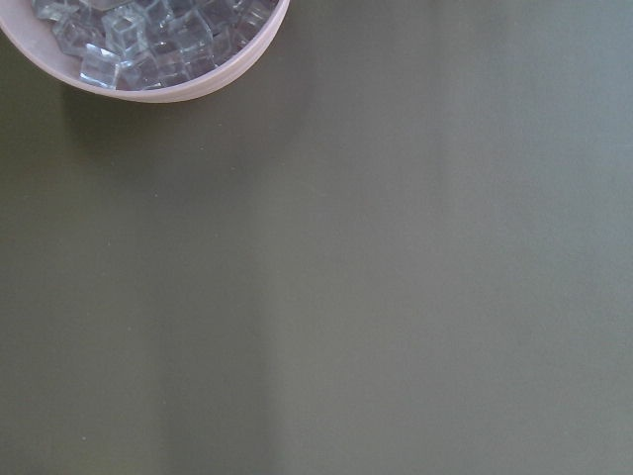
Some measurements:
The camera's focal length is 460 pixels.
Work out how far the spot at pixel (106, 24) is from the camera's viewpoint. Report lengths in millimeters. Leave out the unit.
303
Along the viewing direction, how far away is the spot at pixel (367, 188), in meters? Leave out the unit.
0.359
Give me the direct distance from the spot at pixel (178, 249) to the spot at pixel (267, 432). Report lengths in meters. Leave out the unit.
0.160
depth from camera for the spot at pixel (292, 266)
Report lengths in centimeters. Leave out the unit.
36.0
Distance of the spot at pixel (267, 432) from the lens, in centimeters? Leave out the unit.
35.9
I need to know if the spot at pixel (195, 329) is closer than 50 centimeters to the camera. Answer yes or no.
yes
